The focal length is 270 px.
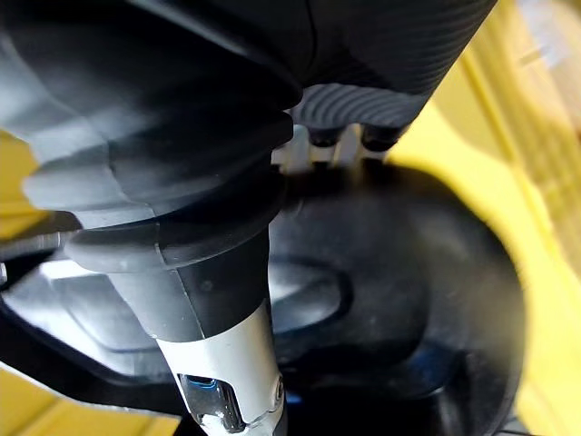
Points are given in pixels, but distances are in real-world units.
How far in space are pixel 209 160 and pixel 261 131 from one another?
0.046 ft

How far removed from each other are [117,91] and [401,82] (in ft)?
0.224

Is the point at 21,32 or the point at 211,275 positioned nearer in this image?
the point at 21,32

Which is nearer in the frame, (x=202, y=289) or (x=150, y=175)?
(x=150, y=175)

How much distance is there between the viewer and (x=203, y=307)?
0.238 feet

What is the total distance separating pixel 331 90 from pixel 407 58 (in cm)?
1.9

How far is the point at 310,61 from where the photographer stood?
61mm

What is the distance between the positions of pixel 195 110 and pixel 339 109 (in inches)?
1.93

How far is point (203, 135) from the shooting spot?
2.00 inches

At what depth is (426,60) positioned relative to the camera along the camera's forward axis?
69 millimetres

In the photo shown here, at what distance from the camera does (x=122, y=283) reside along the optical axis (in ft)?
0.220

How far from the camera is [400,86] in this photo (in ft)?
0.249

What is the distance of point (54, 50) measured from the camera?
0.036m

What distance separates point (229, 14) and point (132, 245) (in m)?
0.045

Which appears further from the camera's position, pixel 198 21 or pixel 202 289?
pixel 202 289

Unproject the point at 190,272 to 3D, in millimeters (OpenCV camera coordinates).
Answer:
(-22, 11, 66)

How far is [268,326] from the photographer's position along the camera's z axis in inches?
3.75

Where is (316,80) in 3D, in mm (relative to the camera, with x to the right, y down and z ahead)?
(8, -36, 68)

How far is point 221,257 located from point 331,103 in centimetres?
5.3

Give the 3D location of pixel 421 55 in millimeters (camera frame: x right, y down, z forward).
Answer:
(33, -41, 67)

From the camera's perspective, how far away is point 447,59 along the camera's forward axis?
0.073m
